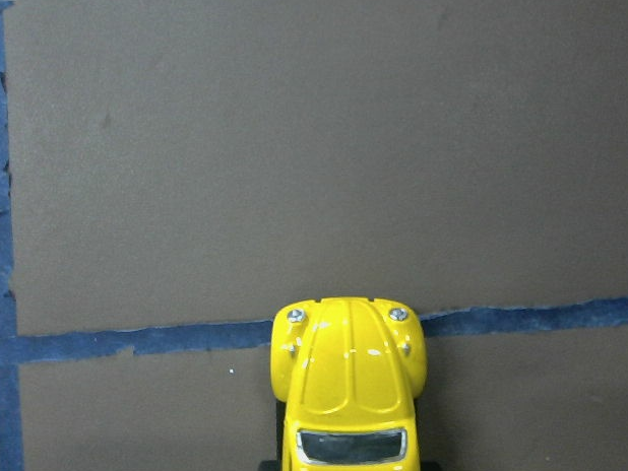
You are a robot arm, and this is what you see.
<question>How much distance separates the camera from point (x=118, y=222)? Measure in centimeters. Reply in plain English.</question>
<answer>It's about 16.8 cm away.</answer>
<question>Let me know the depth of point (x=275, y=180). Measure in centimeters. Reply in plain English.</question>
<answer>16.6 cm from the camera.</answer>
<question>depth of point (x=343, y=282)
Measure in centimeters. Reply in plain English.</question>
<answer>Around 16.3 cm.</answer>
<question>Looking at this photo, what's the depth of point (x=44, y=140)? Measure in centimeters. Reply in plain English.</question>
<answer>That's 17.1 cm.</answer>
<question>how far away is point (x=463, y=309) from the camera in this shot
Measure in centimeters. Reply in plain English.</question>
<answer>Somewhere near 16.1 cm.</answer>
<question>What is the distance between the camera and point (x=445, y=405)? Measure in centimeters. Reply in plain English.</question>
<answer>The depth is 16.0 cm.</answer>
